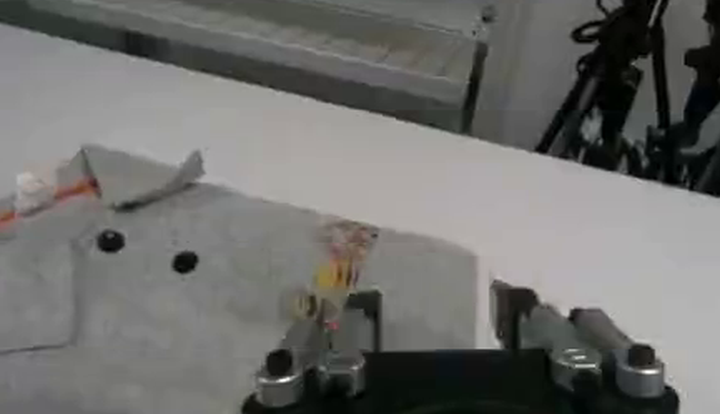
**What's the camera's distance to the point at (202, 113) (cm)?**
Close to 55.8 centimetres.

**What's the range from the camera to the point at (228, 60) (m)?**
The point at (228, 60) sits about 1.480 metres away.

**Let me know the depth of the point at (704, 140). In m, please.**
Roughly 0.972 metres from the viewpoint.

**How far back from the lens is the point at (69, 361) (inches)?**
Roughly 10.3 inches.

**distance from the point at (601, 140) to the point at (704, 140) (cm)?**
Around 23.7 centimetres, point to point.

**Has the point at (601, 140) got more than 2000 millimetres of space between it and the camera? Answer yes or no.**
no

